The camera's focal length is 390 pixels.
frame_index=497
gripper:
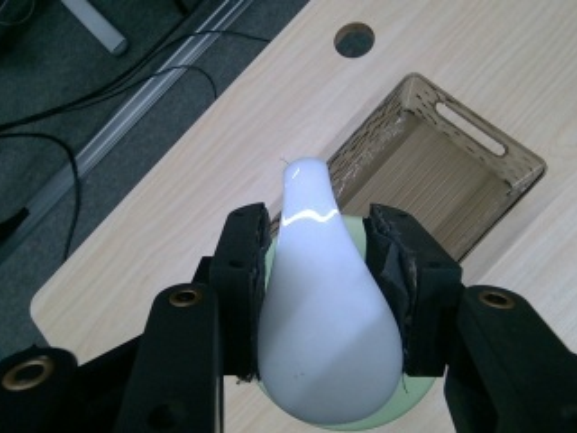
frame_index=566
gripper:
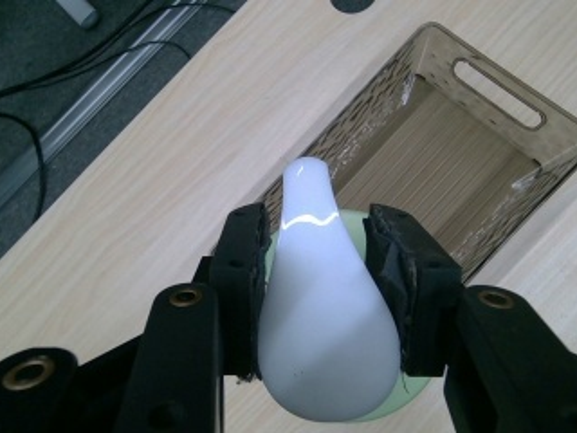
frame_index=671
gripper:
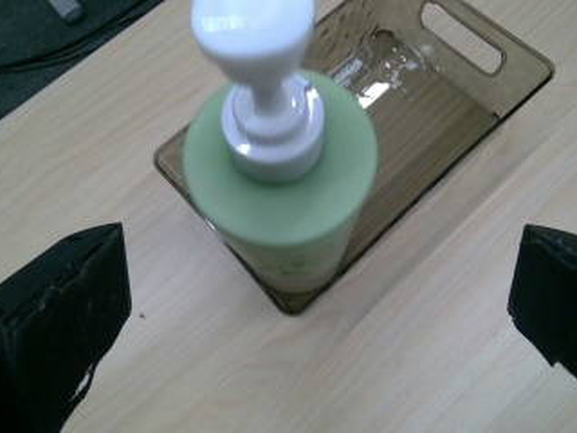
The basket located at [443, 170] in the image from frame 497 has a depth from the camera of 0.434 metres.
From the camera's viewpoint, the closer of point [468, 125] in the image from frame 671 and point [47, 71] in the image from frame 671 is point [468, 125] in the image from frame 671.
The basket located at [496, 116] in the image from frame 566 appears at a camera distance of 0.339 metres.
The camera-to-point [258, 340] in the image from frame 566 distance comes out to 0.084 metres.
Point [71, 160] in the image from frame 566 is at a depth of 1.174 metres.
